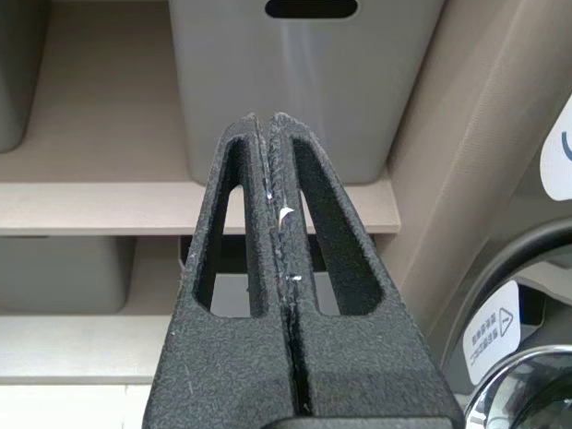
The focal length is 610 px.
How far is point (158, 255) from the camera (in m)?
1.124
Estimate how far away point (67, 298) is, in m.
1.005
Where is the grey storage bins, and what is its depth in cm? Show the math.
Location: (310, 51)
Edges: (175, 52), (426, 52)
Apparent span = 426 - 175 = 251 px
True span ~ 23.3 cm
Depth = focal length * true span / apparent span = 610 * 23.3 / 251 = 56.6 cm
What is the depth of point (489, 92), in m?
0.476
